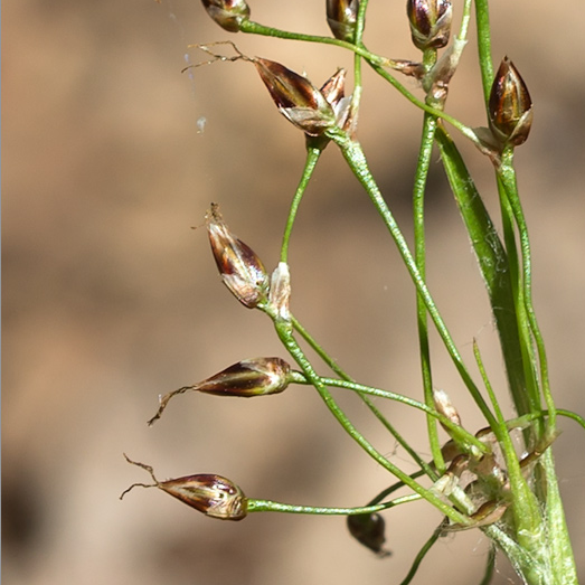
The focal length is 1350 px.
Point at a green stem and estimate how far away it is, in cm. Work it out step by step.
Location: (420, 266)
Endpoints: (426, 115), (440, 471)
Size in pixels = sqrt((440 - 426)**2 + (471 - 115)**2) = 356 px
True size ~ 1.6 cm
Depth = focal length * true size / size in pixels = 1350 * 1.6 / 356 = 6.1 cm
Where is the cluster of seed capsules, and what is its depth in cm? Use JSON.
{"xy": [341, 119], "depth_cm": 6.1}
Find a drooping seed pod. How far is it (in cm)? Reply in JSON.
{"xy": [238, 381], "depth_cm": 5.9}
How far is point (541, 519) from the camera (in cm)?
6.2
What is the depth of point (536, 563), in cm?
6.3
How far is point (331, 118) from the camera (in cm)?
5.9
